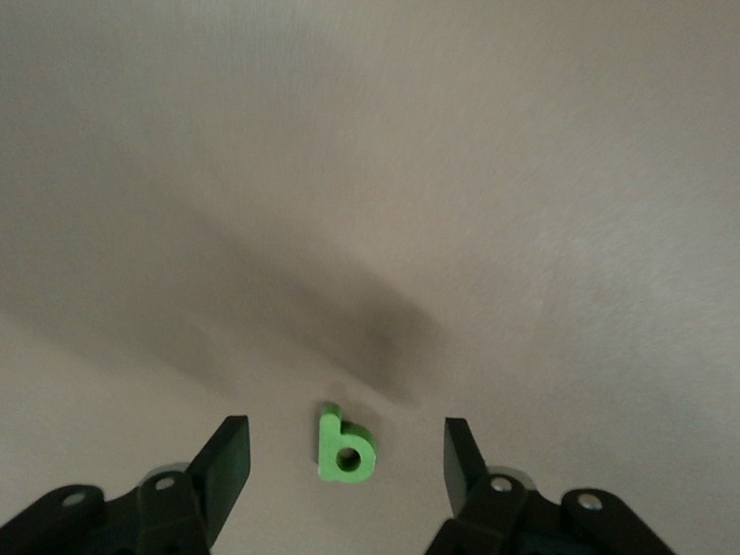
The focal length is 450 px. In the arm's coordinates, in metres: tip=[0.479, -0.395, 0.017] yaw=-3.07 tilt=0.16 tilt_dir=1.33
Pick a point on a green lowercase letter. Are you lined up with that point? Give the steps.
Green lowercase letter: pixel (345, 446)
Spot straight below the gripper: (350, 423)
Gap right in the picture ≈ -0.003 m
Gap up in the picture ≈ -0.009 m
Picture right, in the arm's axes = (cos(yaw), sin(yaw)) = (cos(-3.07), sin(-3.07)) = (-0.997, -0.072)
Picture up, in the arm's axes = (-sin(yaw), cos(yaw)) = (0.072, -0.997)
Move = gap right × picture right + gap up × picture up = -0.003 × (-0.997, -0.072) + (-0.009) × (0.072, -0.997) = (0.002, 0.009) m
Goal = tip + move = (0.479, -0.395) + (0.002, 0.009) = (0.481, -0.386) m
Distance to move = √(0.002² + 0.009²) = 0.009 m
Lined up (within 0.02 m)? 0.009 < 0.02, so yes
